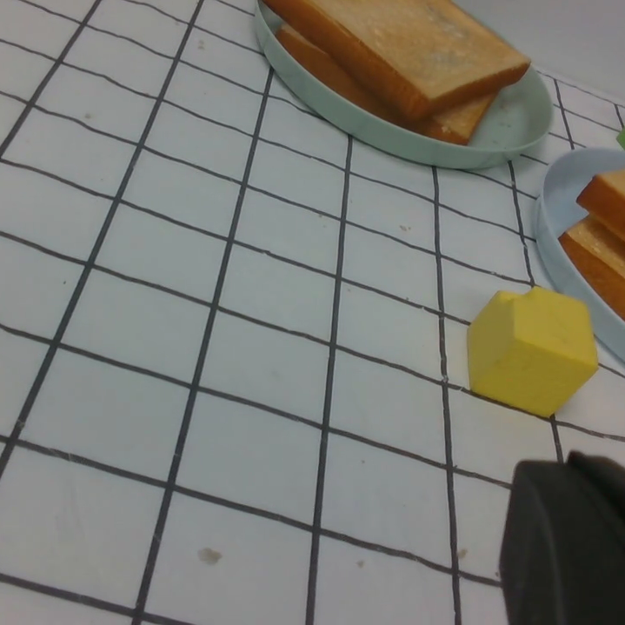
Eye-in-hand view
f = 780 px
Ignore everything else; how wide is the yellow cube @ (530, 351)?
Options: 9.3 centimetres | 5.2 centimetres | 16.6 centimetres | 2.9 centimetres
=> 5.2 centimetres
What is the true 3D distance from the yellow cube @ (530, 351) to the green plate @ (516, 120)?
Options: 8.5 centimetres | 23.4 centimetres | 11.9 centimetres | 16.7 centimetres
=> 23.4 centimetres
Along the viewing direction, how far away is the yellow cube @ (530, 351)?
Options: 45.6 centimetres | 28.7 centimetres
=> 28.7 centimetres
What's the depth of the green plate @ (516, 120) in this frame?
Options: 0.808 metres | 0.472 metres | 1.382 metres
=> 0.472 metres
